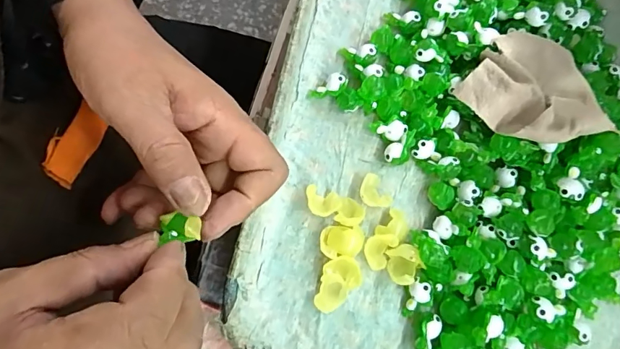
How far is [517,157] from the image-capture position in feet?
0.933

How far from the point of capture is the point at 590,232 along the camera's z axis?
27.7 cm

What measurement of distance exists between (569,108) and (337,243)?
15.9 cm

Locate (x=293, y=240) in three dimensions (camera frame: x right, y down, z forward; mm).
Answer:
(-11, 42, 283)

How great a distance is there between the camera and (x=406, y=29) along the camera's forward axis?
1.005 feet

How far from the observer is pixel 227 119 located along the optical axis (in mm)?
221

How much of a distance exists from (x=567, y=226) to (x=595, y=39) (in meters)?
0.130

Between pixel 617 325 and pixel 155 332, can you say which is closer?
pixel 155 332

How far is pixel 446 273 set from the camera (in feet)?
0.901

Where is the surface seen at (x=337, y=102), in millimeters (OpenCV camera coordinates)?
(18, -49, 299)

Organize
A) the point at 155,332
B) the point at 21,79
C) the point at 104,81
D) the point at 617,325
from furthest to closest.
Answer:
the point at 617,325 > the point at 21,79 > the point at 104,81 > the point at 155,332

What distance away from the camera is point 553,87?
272 millimetres

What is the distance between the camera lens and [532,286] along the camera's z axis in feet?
0.877

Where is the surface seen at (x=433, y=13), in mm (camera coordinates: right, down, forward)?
(85, -110, 300)

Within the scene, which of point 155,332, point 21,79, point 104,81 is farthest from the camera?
point 21,79

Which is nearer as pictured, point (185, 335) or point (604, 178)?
point (185, 335)

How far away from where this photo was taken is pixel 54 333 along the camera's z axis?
6.18 inches

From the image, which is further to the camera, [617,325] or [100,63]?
[617,325]

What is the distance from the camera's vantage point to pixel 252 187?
22.7 centimetres

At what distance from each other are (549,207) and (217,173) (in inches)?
7.80

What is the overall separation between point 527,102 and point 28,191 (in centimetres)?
29.9

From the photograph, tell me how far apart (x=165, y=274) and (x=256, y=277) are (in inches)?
3.80

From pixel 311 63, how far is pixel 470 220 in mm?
146
